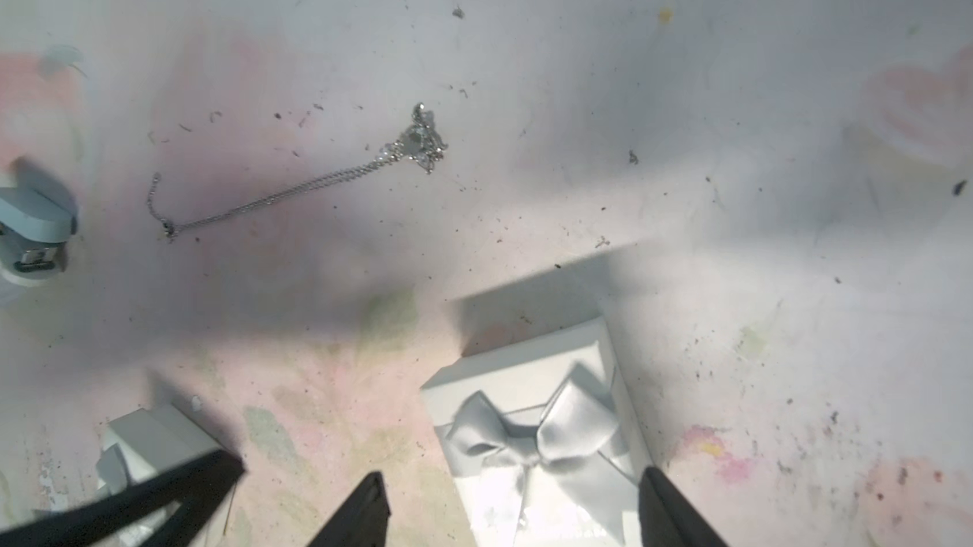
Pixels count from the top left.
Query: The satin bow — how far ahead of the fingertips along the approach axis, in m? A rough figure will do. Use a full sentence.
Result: Depth-wise, along the approach, the satin bow lies in front of the fingers by 0.03 meters.
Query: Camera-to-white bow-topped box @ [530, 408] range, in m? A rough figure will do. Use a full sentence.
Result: The white bow-topped box appears at a camera distance of 0.14 meters.
